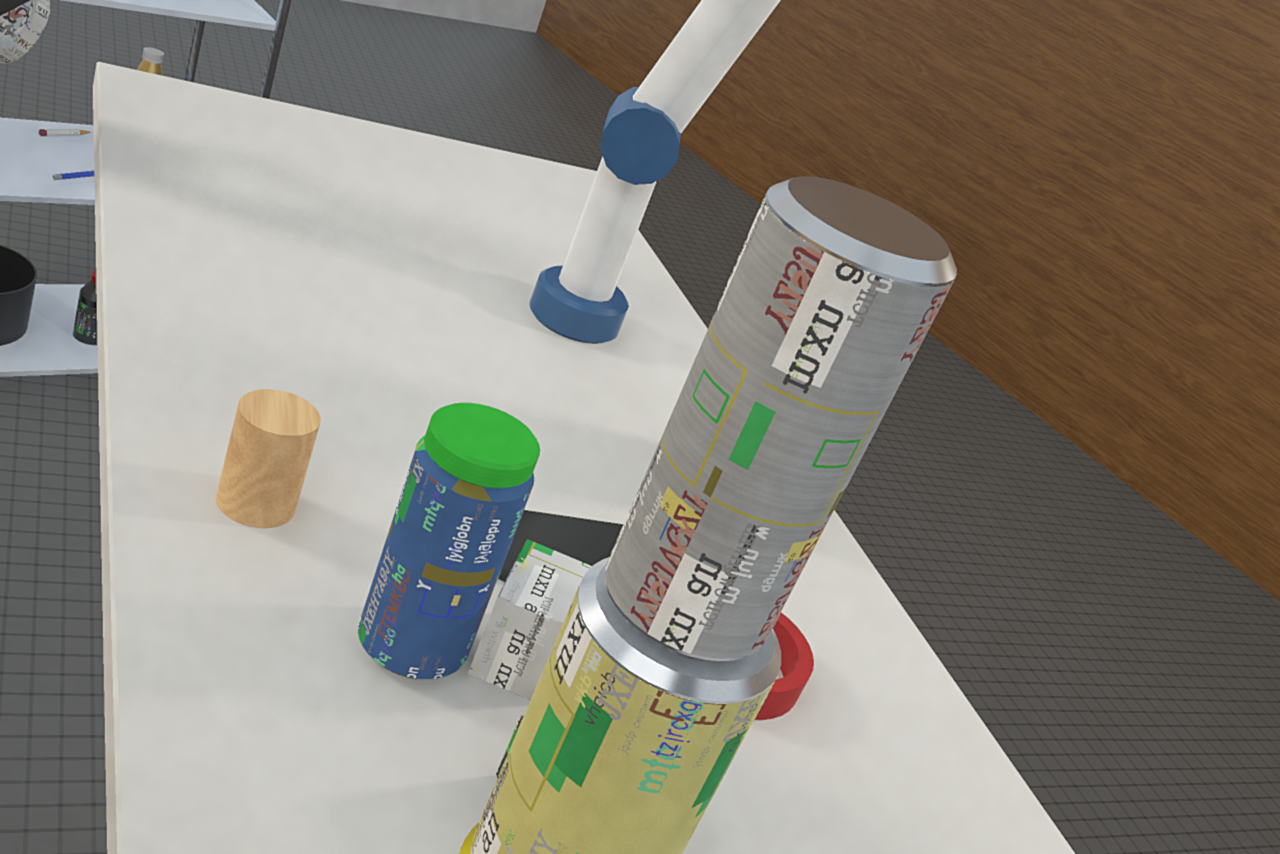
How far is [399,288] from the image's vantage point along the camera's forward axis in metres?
1.117

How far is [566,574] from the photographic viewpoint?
2.488ft

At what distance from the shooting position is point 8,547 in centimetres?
168.6

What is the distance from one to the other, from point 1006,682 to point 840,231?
2059mm

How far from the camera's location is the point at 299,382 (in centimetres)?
94.0

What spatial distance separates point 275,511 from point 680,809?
453 mm

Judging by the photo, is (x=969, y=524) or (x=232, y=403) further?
(x=969, y=524)

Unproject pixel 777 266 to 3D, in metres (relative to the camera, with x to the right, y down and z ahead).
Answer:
(0.034, -0.040, 0.329)

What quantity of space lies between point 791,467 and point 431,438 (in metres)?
0.352

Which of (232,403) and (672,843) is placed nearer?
(672,843)

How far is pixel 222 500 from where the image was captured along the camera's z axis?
2.586 ft

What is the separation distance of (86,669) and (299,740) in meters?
1.030

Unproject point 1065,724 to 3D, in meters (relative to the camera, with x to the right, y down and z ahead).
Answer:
(0.705, 0.493, 2.197)

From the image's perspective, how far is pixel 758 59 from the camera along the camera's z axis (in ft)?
12.928

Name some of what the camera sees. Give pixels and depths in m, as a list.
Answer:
- box (527, 619): 0.723 m

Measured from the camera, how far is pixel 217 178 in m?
1.172

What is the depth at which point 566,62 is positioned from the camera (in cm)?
453.6

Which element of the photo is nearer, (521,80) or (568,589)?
(568,589)
